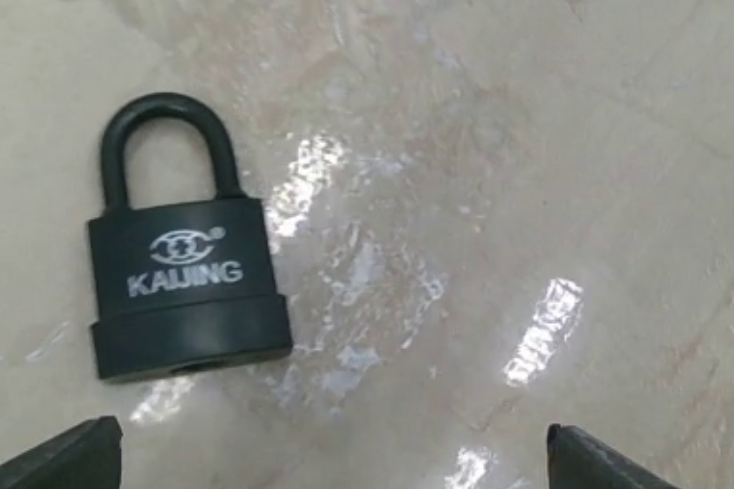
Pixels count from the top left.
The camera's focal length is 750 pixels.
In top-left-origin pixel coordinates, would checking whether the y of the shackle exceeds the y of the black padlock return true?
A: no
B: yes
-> A
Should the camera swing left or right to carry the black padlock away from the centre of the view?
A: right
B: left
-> A
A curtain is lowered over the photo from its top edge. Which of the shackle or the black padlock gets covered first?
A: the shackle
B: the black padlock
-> A
